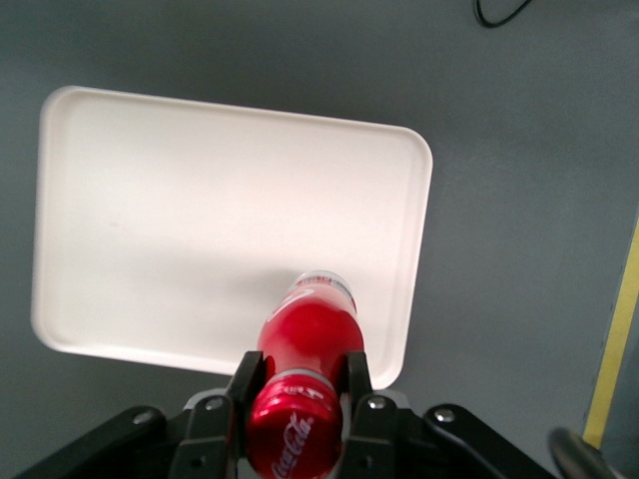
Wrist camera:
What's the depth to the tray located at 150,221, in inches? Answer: 15.1 in
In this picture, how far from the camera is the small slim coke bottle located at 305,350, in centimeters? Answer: 14.4 cm
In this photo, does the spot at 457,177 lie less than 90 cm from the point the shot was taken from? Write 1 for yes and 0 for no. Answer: 1
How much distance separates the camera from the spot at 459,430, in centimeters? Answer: 9.4 cm
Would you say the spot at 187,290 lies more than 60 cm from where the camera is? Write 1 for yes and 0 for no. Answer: 0
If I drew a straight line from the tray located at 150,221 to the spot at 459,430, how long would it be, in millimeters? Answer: 362 mm
